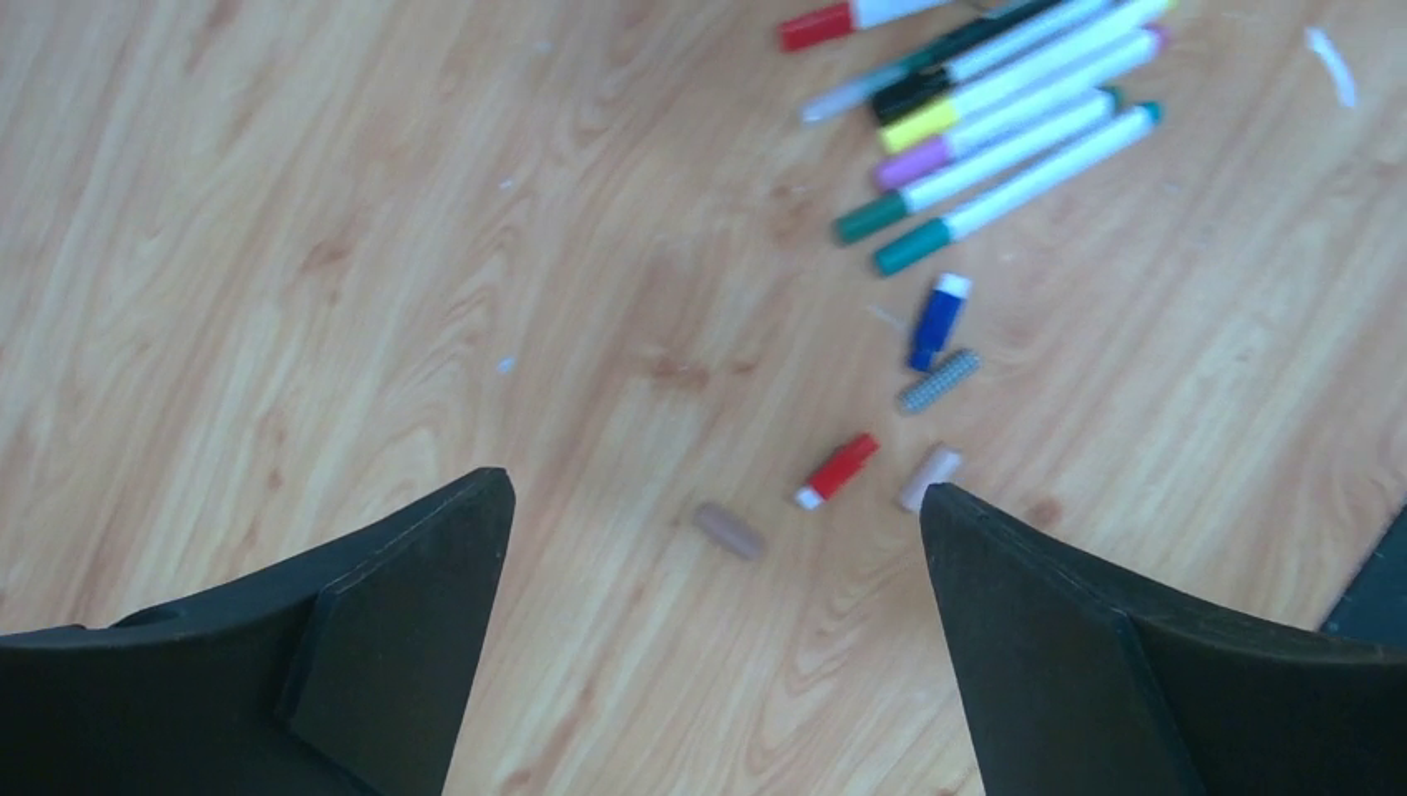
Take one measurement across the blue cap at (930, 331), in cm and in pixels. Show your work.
True size ≈ 4.2 cm
Opposite edges: (913, 368), (958, 275)
Apparent size = √((958 - 913)² + (368 - 275)²) = 103 px
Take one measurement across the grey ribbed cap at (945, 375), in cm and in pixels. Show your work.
True size ≈ 3.8 cm
Opposite edges: (901, 409), (975, 354)
Apparent size = √((975 - 901)² + (409 - 354)²) = 92 px
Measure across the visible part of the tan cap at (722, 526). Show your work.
True size ≈ 3.4 cm
Opposite edges: (696, 509), (761, 552)
Apparent size = √((761 - 696)² + (552 - 509)²) = 78 px
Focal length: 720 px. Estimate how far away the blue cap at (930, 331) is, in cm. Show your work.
Distance from the camera = focal length · true size / apparent size = 720 · 4.2 / 103 = 29.4 cm
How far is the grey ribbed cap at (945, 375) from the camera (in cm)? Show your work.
Distance from the camera = focal length · true size / apparent size = 720 · 3.8 / 92 = 29.7 cm
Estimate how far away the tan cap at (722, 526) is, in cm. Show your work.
Distance from the camera = focal length · true size / apparent size = 720 · 3.4 / 78 = 31.4 cm
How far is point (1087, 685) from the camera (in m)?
0.082
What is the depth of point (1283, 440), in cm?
28.6
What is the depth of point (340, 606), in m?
0.084
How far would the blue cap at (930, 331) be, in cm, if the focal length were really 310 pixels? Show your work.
Distance from the camera = focal length · true size / apparent size = 310 · 4.2 / 103 = 12.6 cm
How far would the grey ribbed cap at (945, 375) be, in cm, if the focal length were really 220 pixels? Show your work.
Distance from the camera = focal length · true size / apparent size = 220 · 3.8 / 92 = 9.1 cm
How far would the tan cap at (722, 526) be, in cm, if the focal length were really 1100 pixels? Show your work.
Distance from the camera = focal length · true size / apparent size = 1100 · 3.4 / 78 = 47.9 cm
